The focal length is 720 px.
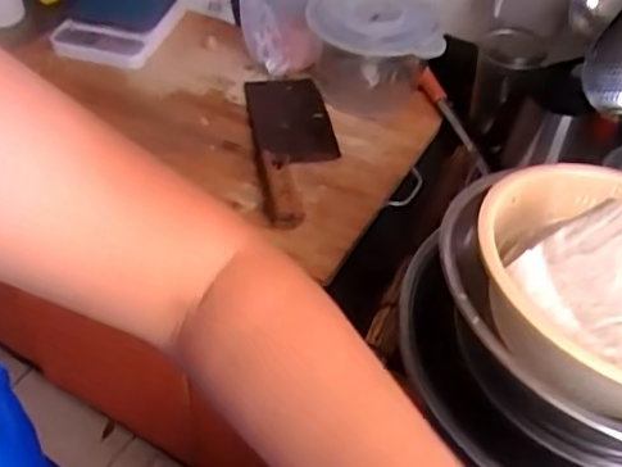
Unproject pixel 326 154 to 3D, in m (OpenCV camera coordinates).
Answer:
(0.020, -0.101, 0.918)

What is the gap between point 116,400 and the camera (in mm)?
1183

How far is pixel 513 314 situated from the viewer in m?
0.52

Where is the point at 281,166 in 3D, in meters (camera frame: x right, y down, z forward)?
(-0.036, -0.083, 0.883)

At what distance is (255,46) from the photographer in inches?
40.09

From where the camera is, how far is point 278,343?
0.993 ft

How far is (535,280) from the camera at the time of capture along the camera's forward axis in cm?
55.3

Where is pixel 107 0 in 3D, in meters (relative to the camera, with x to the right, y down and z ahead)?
(-0.324, -0.369, 1.137)

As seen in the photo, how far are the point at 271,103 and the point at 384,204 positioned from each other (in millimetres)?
251

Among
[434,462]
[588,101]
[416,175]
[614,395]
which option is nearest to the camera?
[434,462]

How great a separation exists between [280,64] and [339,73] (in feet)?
0.28

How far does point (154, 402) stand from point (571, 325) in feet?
2.53

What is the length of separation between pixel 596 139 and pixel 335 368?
0.69 m

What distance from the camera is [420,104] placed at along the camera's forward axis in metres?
1.02

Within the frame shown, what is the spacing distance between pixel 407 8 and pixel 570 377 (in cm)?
57.9

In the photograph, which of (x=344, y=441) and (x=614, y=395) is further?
(x=614, y=395)

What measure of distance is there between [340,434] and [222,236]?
9.9 centimetres

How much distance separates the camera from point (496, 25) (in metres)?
0.92

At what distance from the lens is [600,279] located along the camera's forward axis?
541mm

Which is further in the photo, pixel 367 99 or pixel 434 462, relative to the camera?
pixel 367 99

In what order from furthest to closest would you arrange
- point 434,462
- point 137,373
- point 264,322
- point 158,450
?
point 158,450 > point 137,373 > point 264,322 > point 434,462

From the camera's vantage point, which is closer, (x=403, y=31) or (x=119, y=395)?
(x=403, y=31)

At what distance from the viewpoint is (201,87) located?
1.02 metres
